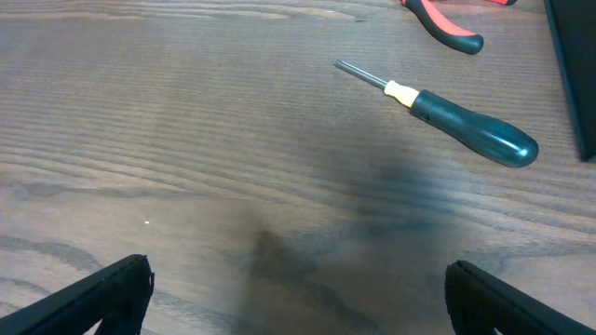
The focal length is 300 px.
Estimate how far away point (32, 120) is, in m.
0.261
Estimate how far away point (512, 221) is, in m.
0.170
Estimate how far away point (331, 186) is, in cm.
19.5
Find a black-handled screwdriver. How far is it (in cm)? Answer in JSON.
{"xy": [485, 133], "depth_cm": 18.1}
